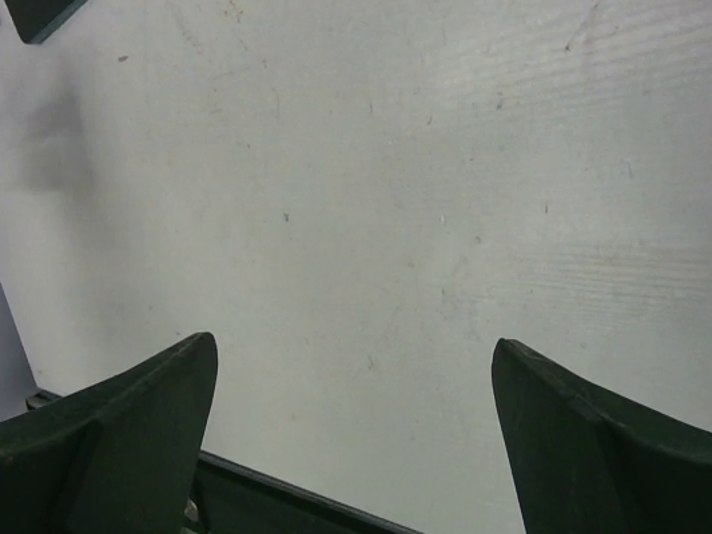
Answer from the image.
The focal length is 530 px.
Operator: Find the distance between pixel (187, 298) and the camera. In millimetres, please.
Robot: ~436 millimetres
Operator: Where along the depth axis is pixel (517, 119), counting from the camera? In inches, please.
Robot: ~9.3 inches
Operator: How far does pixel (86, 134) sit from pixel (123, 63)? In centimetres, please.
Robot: ~9.0 centimetres
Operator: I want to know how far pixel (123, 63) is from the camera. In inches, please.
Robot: ~15.5 inches
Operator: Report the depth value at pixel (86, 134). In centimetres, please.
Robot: ~45.2 centimetres
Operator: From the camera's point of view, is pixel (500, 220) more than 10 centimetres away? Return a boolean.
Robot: True
